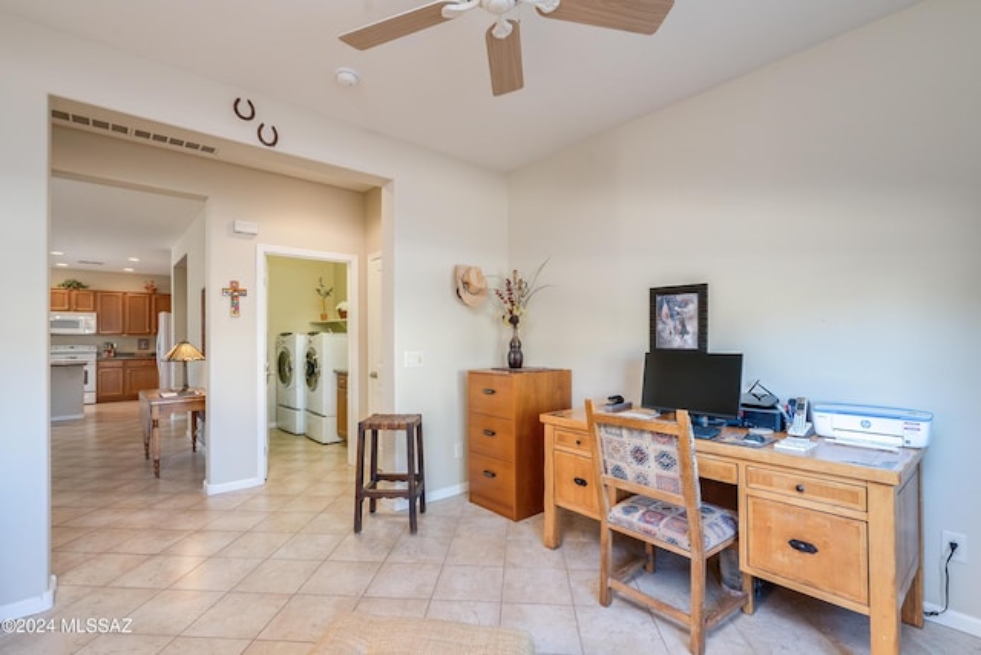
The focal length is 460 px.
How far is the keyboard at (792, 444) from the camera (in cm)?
188.9
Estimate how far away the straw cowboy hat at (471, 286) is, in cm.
365.2
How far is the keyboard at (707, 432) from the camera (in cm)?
220.5
